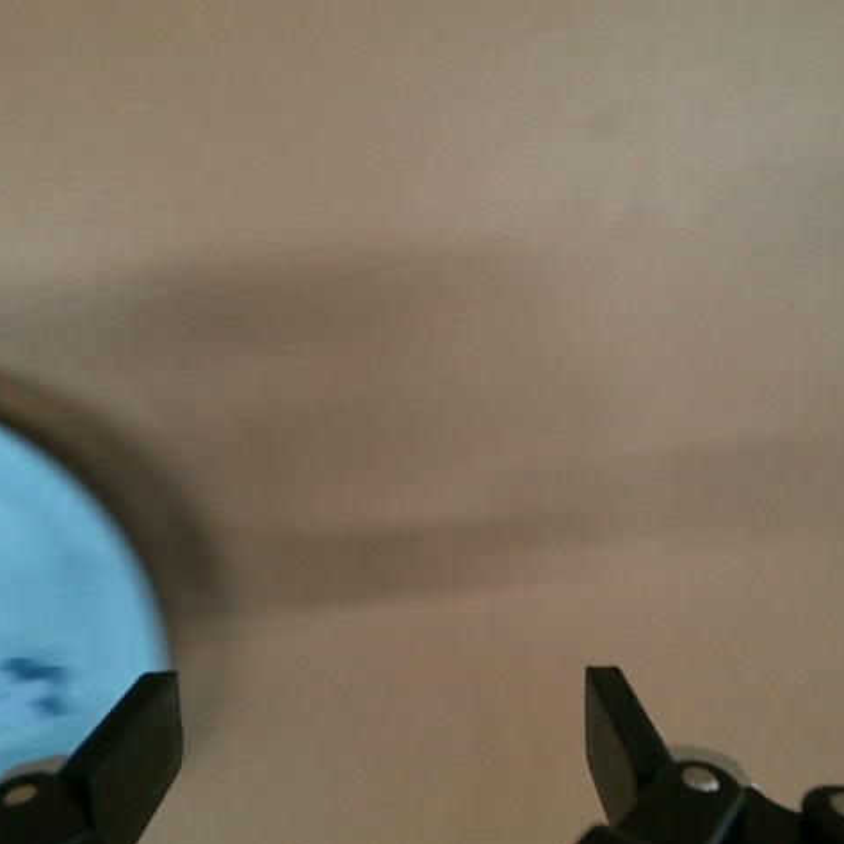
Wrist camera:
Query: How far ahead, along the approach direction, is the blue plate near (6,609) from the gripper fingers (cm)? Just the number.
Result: 9.3
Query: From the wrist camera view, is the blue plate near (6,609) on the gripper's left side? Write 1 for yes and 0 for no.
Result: 1
